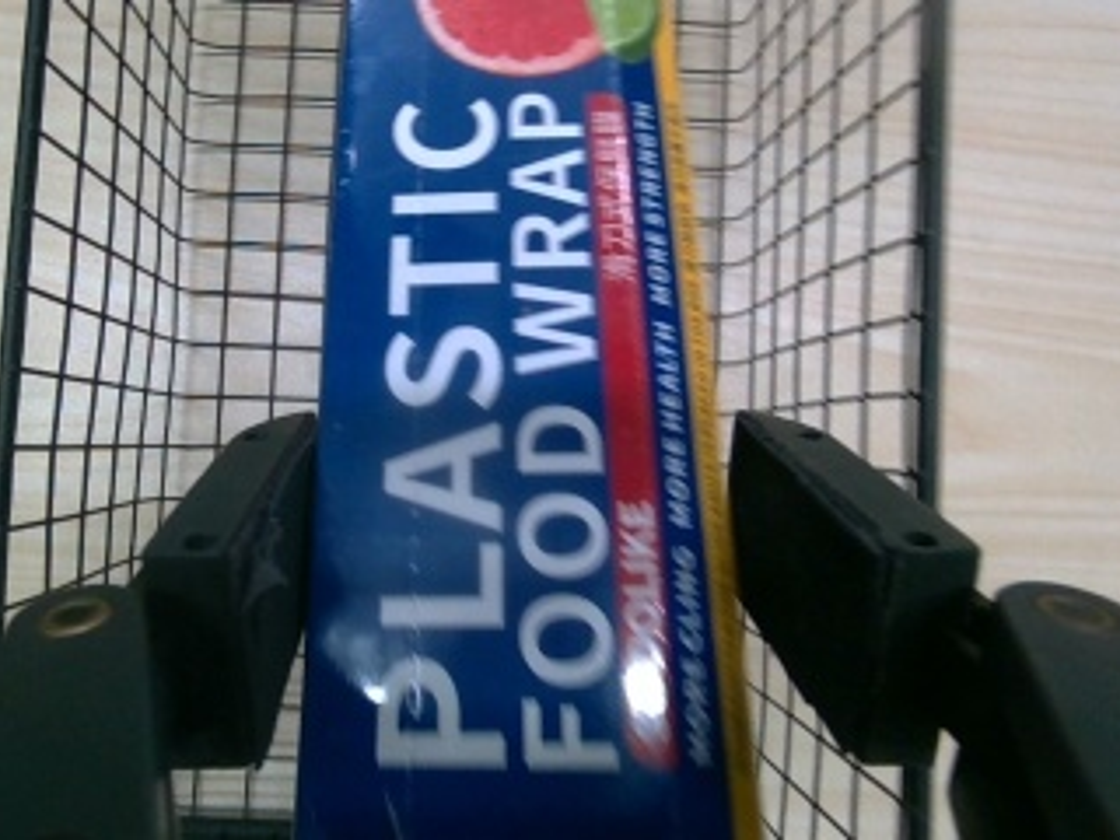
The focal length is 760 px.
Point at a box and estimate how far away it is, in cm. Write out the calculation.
Location: (526, 701)
Edges: (323, 420), (715, 420)
Size in pixels = 715 - 323 = 392 px
True size: about 4.3 cm
Distance from the camera = focal length * true size / size in pixels = 760 * 4.3 / 392 = 8.3 cm
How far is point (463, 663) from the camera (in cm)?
7.8
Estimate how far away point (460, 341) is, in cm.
8.6
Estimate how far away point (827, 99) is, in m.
0.206
